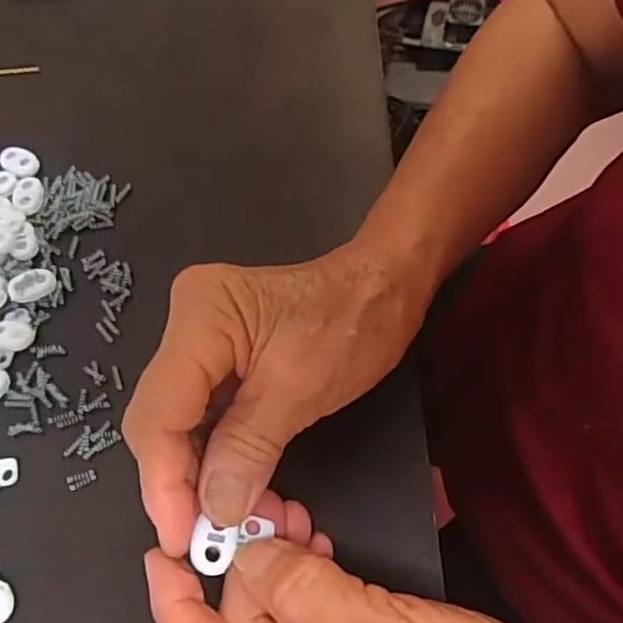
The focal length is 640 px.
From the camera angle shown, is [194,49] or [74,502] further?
[194,49]

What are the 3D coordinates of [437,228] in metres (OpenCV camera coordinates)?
(0.045, -0.029, 0.237)

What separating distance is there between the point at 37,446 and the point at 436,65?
64.2 cm

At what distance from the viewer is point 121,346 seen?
294 millimetres

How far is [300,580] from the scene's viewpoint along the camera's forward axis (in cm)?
17.8

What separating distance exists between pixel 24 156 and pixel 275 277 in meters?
0.213

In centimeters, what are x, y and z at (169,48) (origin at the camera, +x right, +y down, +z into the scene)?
(-8.6, -15.4, 38.9)

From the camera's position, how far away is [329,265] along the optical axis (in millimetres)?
211

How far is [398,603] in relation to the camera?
17.2 cm

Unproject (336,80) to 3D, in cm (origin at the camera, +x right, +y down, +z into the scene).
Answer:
(1.3, -13.0, 37.7)

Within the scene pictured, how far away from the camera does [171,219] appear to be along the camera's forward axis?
330 mm

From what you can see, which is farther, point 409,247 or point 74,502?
point 74,502

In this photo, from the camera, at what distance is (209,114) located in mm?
366

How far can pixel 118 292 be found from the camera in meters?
0.307

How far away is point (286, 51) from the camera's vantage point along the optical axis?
0.388 metres

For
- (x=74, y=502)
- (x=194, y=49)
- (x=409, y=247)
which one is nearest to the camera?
(x=409, y=247)

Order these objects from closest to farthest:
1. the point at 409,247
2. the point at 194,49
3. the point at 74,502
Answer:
1. the point at 409,247
2. the point at 74,502
3. the point at 194,49

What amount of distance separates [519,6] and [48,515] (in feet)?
1.019

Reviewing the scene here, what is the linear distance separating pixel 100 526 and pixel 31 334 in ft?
0.316

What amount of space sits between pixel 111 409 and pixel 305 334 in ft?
0.419

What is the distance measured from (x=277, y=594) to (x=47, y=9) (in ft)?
1.251

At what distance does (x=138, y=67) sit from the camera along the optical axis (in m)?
0.382
